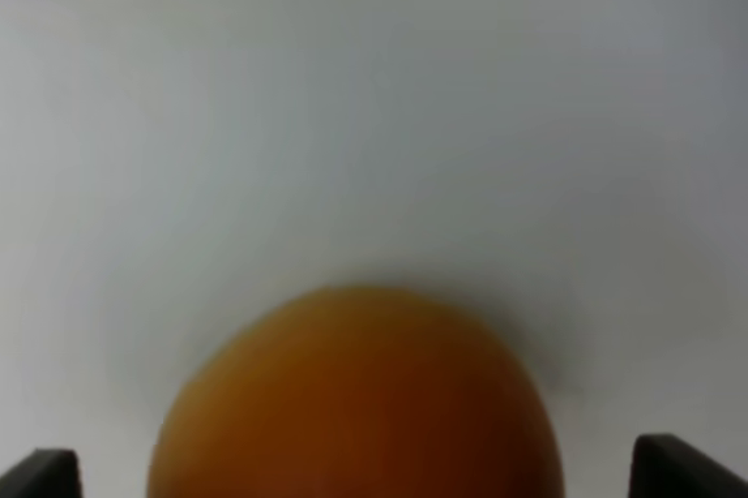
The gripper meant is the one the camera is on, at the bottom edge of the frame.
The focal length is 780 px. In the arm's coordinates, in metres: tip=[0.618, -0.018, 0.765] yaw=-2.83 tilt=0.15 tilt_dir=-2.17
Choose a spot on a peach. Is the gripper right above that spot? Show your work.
Peach: at (357, 449)
Spot straight below the gripper: (359, 484)
Offset right in the image ≈ -0.003 m
Offset up in the image ≈ 0.013 m
Image right, in the arm's axes = (cos(yaw), sin(yaw)) = (cos(-2.83), sin(-2.83)) = (-0.952, -0.307)
Image up, in the arm's axes = (-sin(yaw), cos(yaw)) = (0.307, -0.952)
Move = offset right × image right + offset up × image up = -0.003 × (-0.952, -0.307) + 0.013 × (0.307, -0.952) = (0.007, -0.011) m
Target = tip + move = (0.618, -0.018) + (0.007, -0.011) = (0.625, -0.029) m
Length of the move = √(0.007² + (-0.011)²) = 0.013 m
Lined up (within 0.02 m)? 0.013 < 0.02, so yes
